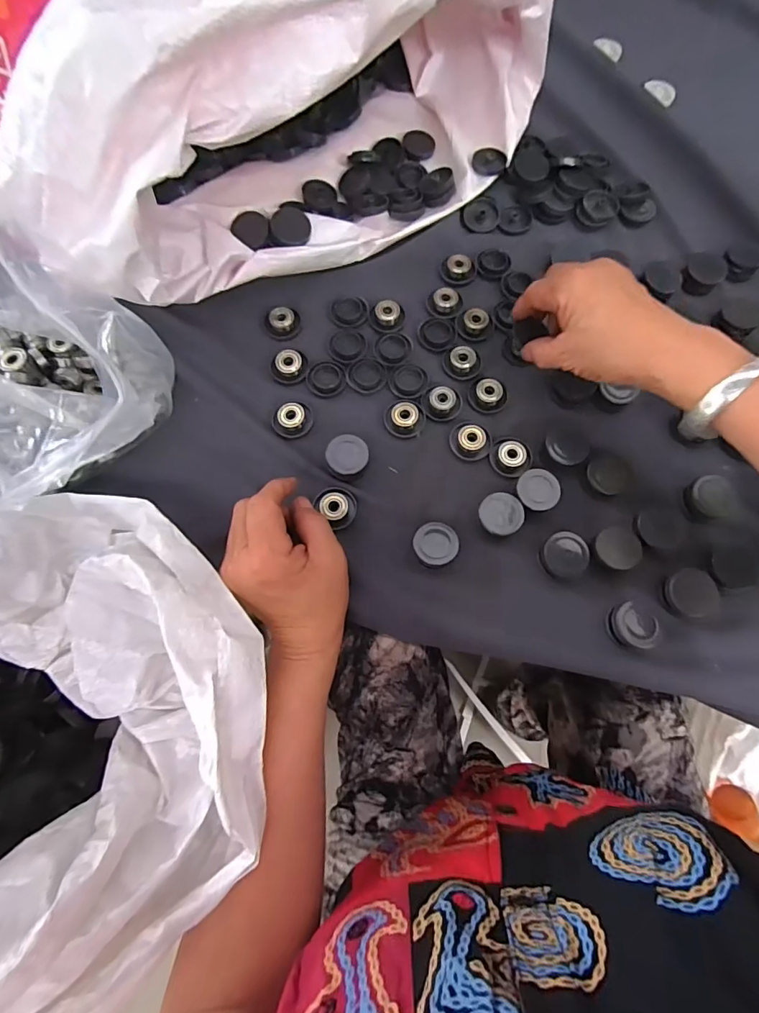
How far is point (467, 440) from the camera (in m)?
0.374
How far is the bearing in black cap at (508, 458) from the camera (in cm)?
37.7
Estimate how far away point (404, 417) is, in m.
0.380
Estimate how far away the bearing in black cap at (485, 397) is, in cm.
39.3
